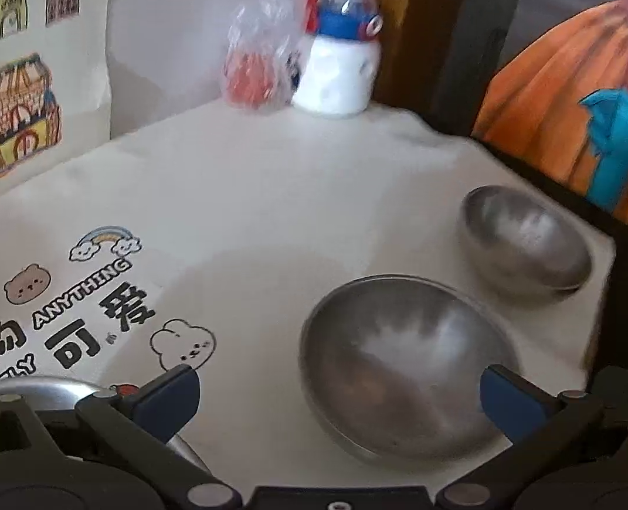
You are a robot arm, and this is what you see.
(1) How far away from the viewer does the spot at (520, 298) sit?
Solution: about 12.5 inches
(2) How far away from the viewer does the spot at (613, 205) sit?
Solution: about 25.9 inches
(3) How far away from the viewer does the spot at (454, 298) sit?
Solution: about 10.1 inches
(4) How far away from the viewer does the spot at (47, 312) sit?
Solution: about 10.3 inches
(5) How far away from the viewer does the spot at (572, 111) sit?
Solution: about 24.8 inches
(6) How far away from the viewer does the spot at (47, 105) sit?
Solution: about 13.3 inches
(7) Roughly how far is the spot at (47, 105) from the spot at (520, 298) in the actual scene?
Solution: about 17.6 inches
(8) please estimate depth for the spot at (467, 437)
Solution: about 8.0 inches
